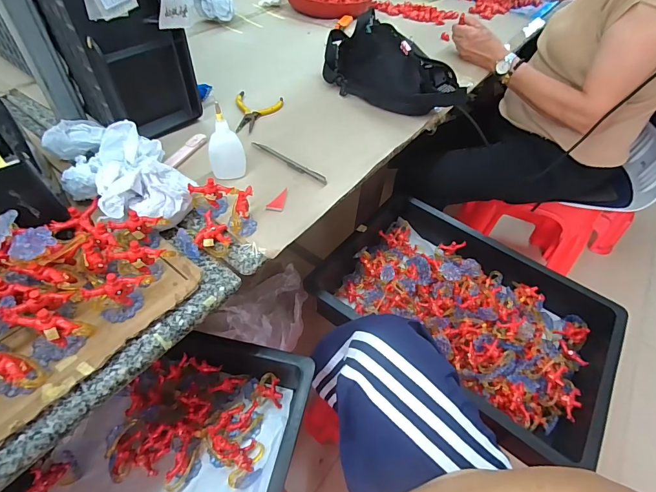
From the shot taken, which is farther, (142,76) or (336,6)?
(336,6)

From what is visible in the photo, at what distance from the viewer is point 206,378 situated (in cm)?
55.4

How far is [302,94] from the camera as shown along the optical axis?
0.67 m

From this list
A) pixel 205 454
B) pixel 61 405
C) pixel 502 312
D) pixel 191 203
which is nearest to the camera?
pixel 61 405

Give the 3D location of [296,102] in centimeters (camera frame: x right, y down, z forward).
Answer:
(-5.6, -25.7, 64.9)

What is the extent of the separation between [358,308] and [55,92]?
0.55 meters

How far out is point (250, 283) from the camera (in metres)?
1.27

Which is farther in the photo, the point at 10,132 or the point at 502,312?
the point at 502,312

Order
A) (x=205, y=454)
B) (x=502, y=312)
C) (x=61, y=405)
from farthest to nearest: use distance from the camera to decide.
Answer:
(x=502, y=312) > (x=205, y=454) > (x=61, y=405)

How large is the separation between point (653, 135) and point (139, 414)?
4.443 ft

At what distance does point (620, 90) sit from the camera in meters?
0.70

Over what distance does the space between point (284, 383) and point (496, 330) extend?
34.6cm

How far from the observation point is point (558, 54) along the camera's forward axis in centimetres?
82.5

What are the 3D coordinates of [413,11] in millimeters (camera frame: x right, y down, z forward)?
(249, -677, 1032)

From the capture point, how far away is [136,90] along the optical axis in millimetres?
494

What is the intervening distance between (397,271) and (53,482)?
0.58 m

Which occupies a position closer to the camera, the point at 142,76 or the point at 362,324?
the point at 362,324

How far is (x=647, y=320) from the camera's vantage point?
1340 millimetres

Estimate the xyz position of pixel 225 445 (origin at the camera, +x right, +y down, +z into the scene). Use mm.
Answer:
(-132, 258, 492)

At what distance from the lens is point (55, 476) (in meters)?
0.47

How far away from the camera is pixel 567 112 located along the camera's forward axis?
76.8 centimetres

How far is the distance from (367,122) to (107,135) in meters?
0.38

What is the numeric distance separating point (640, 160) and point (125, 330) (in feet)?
4.30
